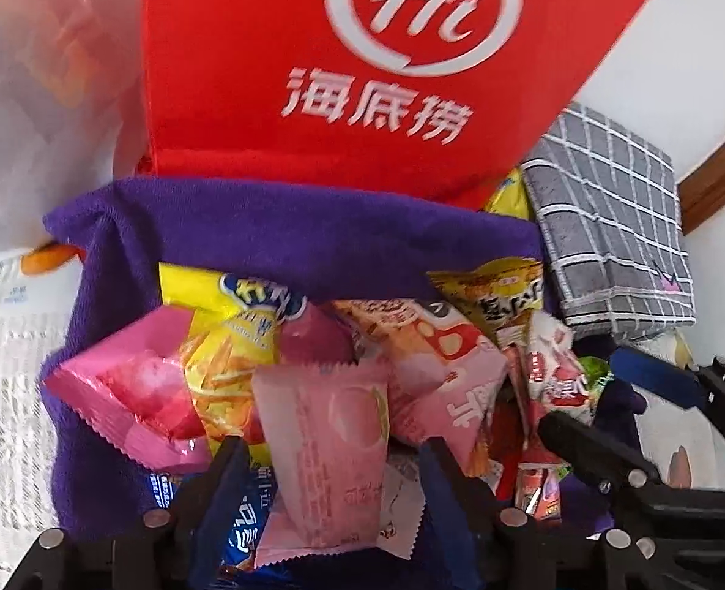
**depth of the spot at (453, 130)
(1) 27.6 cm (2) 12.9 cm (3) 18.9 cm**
3

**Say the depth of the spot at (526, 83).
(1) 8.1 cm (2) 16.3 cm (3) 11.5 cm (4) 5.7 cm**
2

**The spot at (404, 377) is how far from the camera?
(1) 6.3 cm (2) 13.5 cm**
2

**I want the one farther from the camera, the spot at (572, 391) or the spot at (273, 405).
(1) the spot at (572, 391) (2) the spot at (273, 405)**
1

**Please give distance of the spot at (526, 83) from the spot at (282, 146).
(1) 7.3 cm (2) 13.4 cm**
2

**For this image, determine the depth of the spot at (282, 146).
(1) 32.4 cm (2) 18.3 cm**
2

